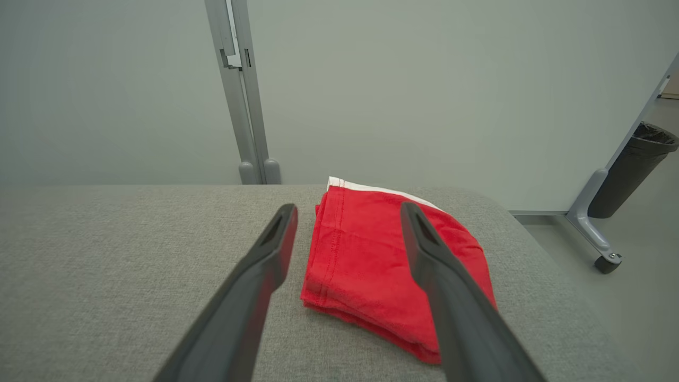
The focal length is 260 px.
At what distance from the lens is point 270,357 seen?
17.7cm

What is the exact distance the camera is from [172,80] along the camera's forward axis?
1.766 feet

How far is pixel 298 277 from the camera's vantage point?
0.23 metres

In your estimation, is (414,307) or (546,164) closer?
(414,307)

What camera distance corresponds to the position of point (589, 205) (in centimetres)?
72.7

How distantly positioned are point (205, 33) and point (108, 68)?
0.22 metres

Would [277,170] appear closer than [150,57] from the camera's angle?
No

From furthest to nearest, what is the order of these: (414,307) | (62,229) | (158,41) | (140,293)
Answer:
(158,41) > (62,229) > (140,293) > (414,307)

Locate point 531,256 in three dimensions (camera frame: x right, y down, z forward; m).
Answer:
(0.207, 0.071, 0.275)

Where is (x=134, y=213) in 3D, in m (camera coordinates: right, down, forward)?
(-0.238, 0.027, 0.302)

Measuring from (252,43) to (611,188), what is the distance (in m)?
1.03

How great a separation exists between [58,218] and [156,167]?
0.41 metres

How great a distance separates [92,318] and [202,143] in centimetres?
49.7

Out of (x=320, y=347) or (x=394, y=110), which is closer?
(x=320, y=347)

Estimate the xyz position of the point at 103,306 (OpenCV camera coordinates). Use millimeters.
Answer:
(-186, 93, 201)

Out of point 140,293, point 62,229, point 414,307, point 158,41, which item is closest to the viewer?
point 414,307

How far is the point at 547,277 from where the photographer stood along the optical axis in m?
0.25

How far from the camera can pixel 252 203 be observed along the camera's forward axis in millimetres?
322

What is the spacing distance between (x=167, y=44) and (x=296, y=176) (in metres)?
0.39

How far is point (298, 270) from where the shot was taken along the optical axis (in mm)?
237

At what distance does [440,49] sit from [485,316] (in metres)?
0.58

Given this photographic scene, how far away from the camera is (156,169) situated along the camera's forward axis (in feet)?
2.17

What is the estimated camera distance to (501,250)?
0.910 feet
